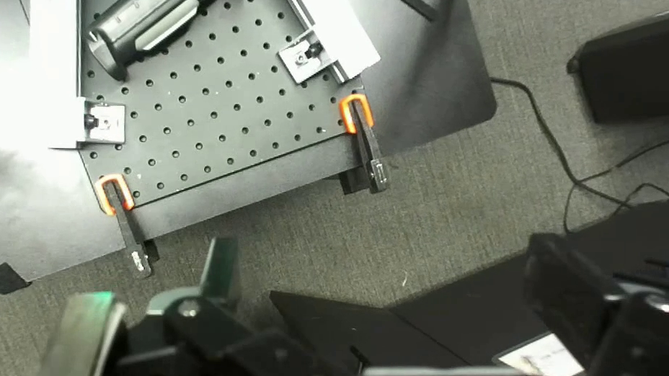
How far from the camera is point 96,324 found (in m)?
0.101

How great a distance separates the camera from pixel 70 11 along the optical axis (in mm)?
483

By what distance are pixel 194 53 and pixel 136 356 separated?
485 millimetres

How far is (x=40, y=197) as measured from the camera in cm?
51.4

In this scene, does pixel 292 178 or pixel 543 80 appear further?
pixel 543 80

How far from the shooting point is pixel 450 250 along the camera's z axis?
4.963ft

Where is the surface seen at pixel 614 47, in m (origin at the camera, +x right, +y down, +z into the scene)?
(0.712, -0.358, 1.430)

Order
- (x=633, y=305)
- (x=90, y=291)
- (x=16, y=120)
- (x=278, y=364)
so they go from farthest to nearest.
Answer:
(x=90, y=291) → (x=16, y=120) → (x=633, y=305) → (x=278, y=364)

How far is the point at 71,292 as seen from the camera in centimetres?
122.3

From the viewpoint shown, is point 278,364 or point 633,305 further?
point 633,305

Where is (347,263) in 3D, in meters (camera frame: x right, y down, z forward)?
(0.032, 0.207, 1.436)

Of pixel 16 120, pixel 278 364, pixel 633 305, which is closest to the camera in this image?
pixel 278 364

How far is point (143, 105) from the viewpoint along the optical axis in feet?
1.743

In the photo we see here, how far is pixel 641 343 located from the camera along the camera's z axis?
0.323 ft

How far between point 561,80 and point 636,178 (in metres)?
0.384

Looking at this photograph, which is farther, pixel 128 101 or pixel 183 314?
pixel 128 101

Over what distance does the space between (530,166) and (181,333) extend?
1573mm

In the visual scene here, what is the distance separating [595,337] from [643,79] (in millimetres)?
1486

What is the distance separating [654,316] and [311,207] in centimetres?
129.1

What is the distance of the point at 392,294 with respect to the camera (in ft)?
4.844

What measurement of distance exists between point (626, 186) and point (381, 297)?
808 millimetres

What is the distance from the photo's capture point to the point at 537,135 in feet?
5.119

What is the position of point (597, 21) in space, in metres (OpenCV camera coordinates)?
(0.739, -0.472, 1.582)
